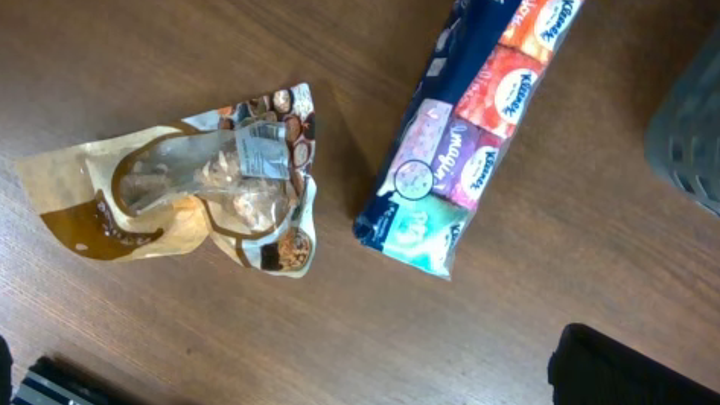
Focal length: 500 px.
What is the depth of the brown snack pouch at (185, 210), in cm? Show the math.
Physical span ≈ 17.7 cm
Edges: (63, 244), (311, 177)
Span in the image = √((311 − 63)² + (244 − 177)²) = 257 px
Depth = focal length × physical span / span in the image = 500 × 17.7 / 257 = 34.4 cm
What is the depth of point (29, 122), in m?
0.39
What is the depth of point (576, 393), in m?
0.09
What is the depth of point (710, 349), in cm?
40.8
